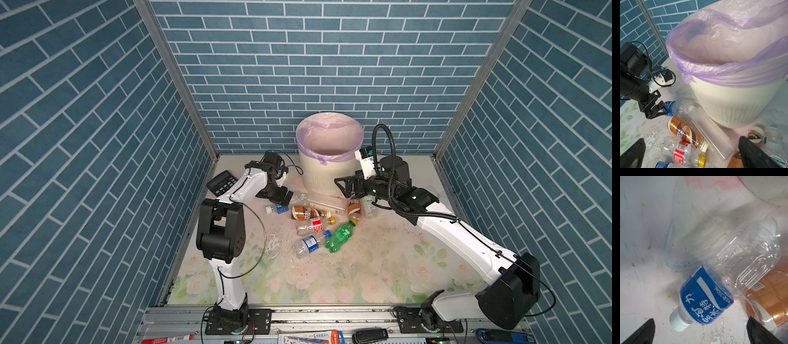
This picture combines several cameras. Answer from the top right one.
I need to line up with the bin at <735, 104>. How far sideways (cm)?
=> 9.2 centimeters to the right
I'm aiming for the brown-labelled bottle at <684, 133>: left or right from here?
=> Left
After a 7 centimeters push forward along its pointing axis, is the end effector still shy of the bin at <735, 104>? Return a boolean.
=> True
how far do the fingers have to go forward to get to the brown-labelled bottle at <684, 133>
Use cm.
=> About 16.9 centimeters
